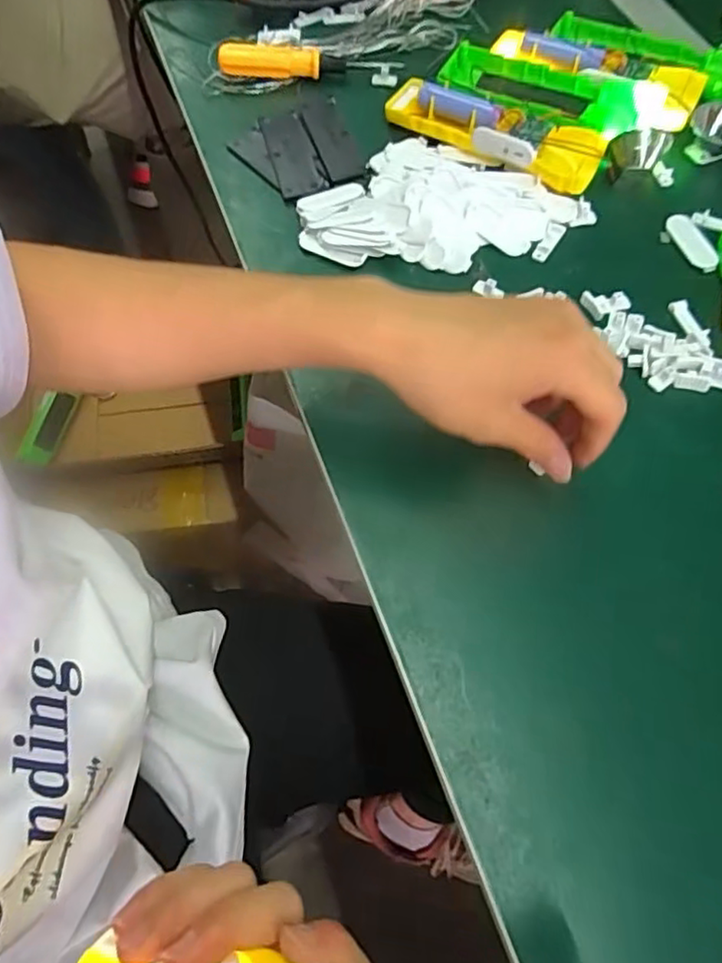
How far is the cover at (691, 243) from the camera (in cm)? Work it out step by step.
Endpoints: (669, 216), (715, 270)
True size ≈ 4.9 cm
Size in the image = √((715 - 669)² + (270 - 216)²) = 71 px
Focal length ≈ 610 px
Depth = focal length · true size / size in the image = 610 · 4.9 / 71 = 42.1 cm
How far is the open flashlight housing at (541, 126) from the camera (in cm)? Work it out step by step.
Endpoints: (385, 117), (665, 92)
True size ≈ 20.9 cm
Size in the image = √((665 - 385)² + (117 - 92)²) = 281 px
Depth = focal length · true size / size in the image = 610 · 20.9 / 281 = 45.4 cm
